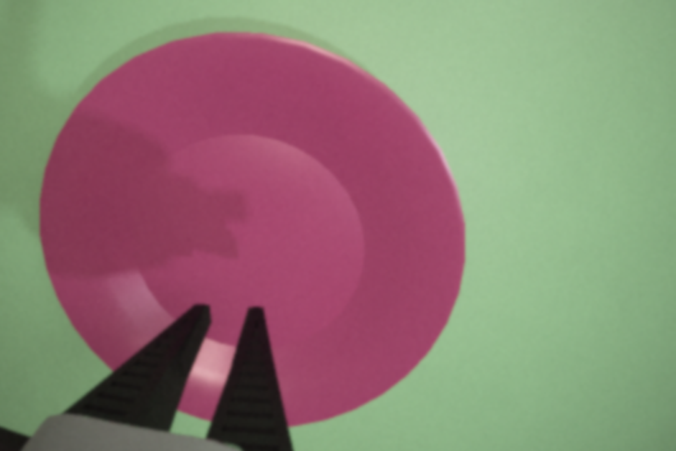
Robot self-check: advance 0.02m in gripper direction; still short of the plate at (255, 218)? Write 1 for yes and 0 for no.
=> 1
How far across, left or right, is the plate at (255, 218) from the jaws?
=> The horizontal offset in the image from the tool tip to the plate at (255, 218) is 0.005m to the right.
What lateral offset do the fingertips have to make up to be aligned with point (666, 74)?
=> To line the gripper up with point (666, 74), it needs to move 0.212m to the right.
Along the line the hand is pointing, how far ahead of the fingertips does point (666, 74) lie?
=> Counting only the direction the gripper points, point (666, 74) is ahead of the jaw tips by 0.048m.
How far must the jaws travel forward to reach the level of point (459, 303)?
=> Along the tool axis, point (459, 303) sits beyond the tool tip by 0.047m.
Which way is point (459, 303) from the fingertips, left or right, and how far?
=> The arm's lateral step to align the jaws with point (459, 303) is 0.100m to the right.
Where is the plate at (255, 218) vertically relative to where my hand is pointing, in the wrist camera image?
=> The vertical component of the plate at (255, 218)'s offset from the gripper axis, in the wrist image, is 0.023m up.
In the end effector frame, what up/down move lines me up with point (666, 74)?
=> The vertical component of point (666, 74)'s offset from the gripper axis, in the wrist image, is 0.092m up.
